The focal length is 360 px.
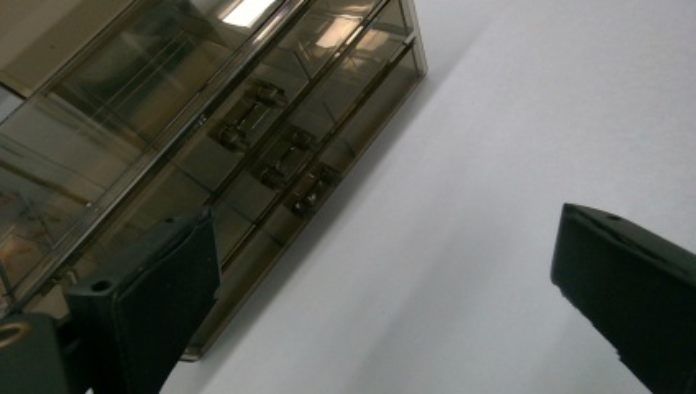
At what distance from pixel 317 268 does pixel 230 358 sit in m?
0.071

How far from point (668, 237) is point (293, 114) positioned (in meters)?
0.184

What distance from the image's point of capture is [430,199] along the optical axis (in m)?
0.208

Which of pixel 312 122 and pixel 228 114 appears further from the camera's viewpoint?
pixel 312 122

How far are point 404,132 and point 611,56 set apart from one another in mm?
129

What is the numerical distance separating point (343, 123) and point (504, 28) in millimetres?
140

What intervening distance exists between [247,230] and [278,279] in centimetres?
4.3

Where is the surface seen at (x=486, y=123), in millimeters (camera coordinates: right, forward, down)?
(85, 218, -45)

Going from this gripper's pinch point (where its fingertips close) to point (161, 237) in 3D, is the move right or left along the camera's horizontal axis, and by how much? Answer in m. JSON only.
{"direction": "left", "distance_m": 0.049}

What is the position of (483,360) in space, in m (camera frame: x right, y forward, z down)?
(0.062, 0.163, 0.075)

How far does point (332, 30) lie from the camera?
0.568ft

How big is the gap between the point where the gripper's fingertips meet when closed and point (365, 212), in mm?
104

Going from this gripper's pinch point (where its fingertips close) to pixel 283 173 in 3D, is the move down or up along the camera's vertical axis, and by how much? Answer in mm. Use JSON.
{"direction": "up", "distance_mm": 20}

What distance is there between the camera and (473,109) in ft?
0.740

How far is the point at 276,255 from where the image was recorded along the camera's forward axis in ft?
0.713

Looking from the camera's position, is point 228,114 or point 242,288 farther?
point 242,288

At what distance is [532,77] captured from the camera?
22.2cm

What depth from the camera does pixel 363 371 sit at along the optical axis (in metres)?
0.178

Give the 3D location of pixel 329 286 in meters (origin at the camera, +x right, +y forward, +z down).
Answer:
(-0.011, 0.204, 0.051)

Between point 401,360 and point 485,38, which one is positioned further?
point 485,38

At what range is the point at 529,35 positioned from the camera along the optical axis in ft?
0.779

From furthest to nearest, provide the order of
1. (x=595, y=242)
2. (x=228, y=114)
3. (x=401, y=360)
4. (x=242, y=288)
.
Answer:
(x=242, y=288)
(x=401, y=360)
(x=228, y=114)
(x=595, y=242)

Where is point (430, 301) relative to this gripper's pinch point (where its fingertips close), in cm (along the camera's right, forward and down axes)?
(3.3, 6.9, 4.6)

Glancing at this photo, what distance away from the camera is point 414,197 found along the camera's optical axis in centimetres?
21.1

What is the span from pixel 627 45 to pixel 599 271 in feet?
0.670

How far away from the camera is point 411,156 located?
8.85 inches

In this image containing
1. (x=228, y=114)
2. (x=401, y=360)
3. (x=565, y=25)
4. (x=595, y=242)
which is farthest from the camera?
(x=565, y=25)
